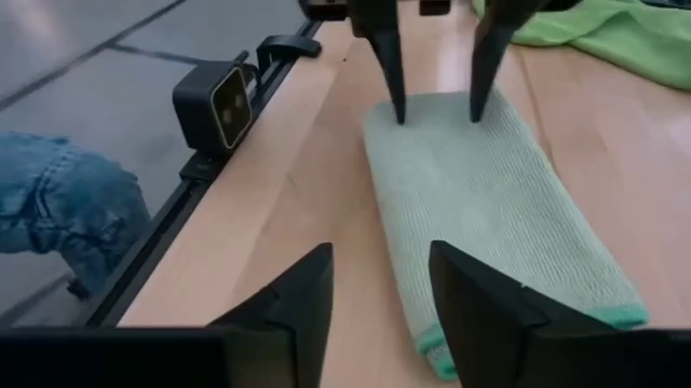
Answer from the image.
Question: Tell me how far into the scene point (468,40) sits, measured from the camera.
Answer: around 15.8 inches

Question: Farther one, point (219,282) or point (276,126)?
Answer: point (276,126)

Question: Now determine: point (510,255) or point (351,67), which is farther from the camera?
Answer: point (351,67)

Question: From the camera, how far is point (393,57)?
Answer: around 8.4 inches

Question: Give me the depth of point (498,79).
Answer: around 13.5 inches

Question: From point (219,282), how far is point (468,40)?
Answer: around 14.8 inches

